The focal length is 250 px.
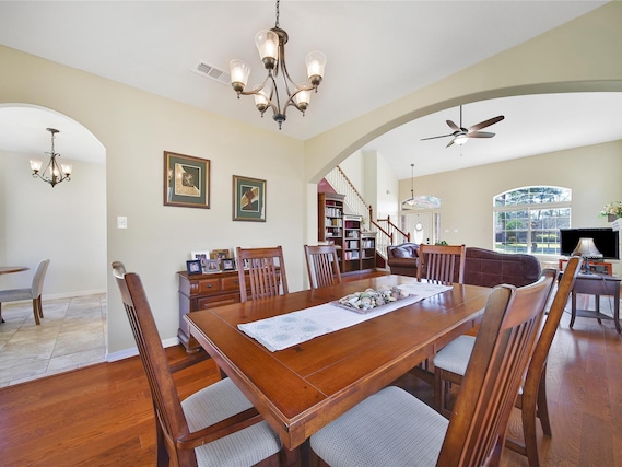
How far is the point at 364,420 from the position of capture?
0.95 m

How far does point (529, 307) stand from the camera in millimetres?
564

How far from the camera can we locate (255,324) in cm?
121

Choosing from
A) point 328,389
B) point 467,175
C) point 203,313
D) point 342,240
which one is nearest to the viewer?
point 328,389

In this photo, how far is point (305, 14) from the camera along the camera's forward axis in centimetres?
171

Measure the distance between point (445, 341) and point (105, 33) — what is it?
9.86 feet

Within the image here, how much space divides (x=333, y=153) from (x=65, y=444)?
348cm

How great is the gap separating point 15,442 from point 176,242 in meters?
1.73

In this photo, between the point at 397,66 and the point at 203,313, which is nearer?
the point at 203,313

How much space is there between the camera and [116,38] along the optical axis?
1.93 m

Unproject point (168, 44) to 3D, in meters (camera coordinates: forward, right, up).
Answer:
(1.98, -1.12, 1.49)

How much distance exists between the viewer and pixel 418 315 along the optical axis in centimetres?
132

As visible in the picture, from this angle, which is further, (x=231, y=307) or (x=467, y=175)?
(x=467, y=175)

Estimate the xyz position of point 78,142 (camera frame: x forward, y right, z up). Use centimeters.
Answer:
(402, -370, 144)

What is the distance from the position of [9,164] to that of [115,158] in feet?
12.1

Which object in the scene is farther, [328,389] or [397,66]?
[397,66]

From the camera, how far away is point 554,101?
15.2 feet

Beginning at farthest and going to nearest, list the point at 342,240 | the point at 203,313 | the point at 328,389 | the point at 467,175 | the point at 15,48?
the point at 467,175
the point at 342,240
the point at 15,48
the point at 203,313
the point at 328,389

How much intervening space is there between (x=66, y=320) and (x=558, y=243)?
10.6 m

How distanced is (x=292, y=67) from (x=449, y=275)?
7.79 ft

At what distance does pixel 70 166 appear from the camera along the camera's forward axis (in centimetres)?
411

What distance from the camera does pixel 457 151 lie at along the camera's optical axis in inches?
277

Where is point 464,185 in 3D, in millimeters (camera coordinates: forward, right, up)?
(8148, 5016, 1568)
